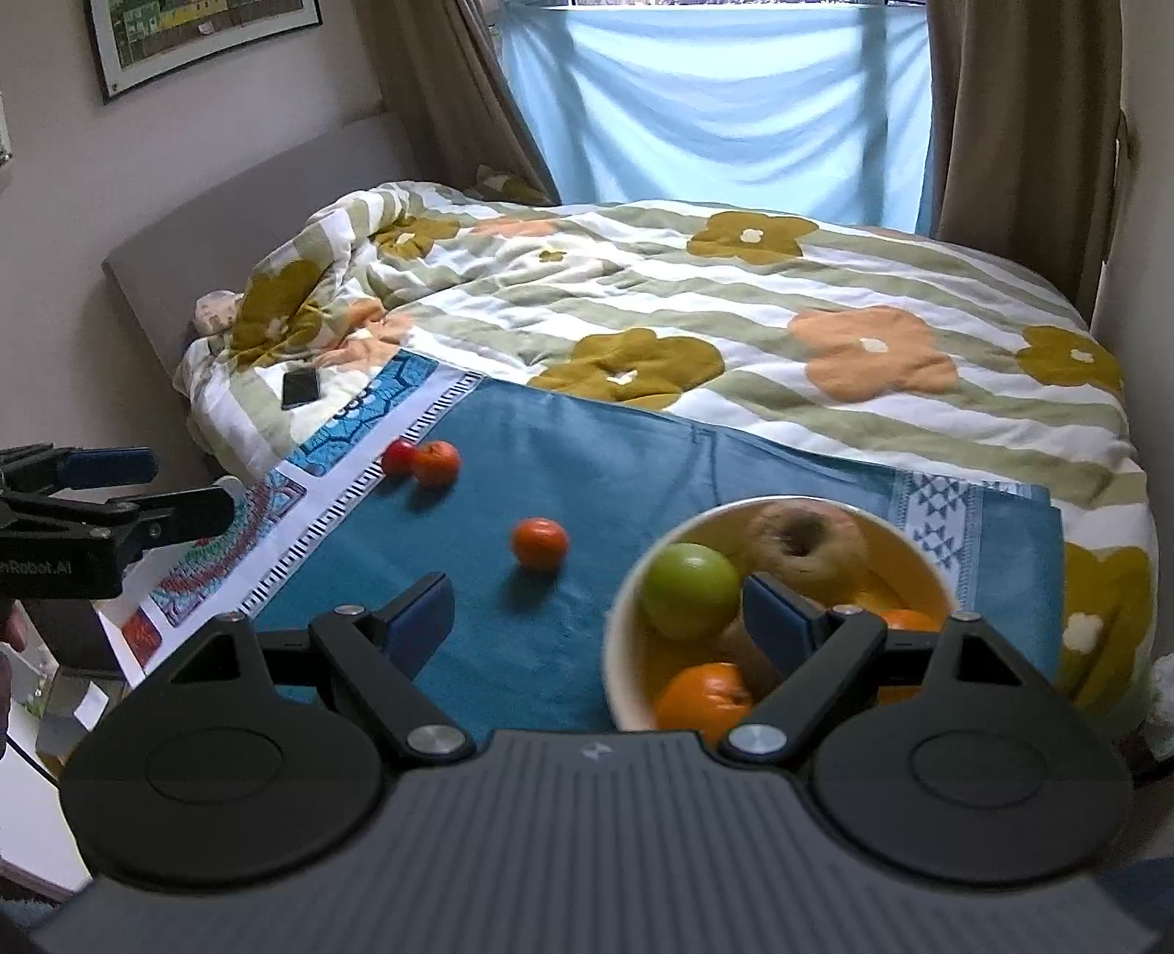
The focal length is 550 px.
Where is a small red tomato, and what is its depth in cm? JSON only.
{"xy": [540, 544], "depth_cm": 35.0}
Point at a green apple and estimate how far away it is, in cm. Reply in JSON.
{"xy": [690, 591], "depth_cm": 27.6}
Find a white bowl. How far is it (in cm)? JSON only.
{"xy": [642, 660], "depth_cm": 28.5}
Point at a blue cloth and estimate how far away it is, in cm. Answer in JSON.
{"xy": [800, 107], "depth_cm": 122.2}
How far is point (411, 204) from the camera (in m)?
1.464
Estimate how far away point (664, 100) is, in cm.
138.2
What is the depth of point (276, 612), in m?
0.361
